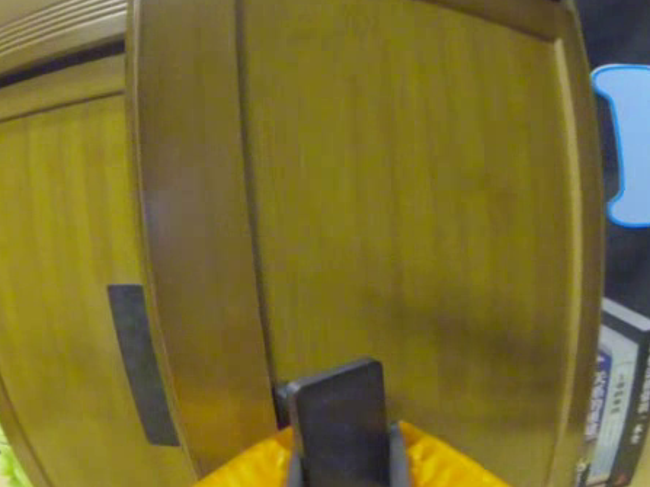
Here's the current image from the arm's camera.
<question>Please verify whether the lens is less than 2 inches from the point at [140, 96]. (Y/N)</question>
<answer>N.</answer>
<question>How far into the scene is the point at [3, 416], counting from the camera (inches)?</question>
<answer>15.1 inches.</answer>
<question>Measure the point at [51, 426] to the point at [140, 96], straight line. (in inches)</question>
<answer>16.2 inches.</answer>
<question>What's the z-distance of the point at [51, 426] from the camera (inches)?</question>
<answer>14.7 inches.</answer>
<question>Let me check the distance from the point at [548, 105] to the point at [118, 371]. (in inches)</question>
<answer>15.2 inches.</answer>
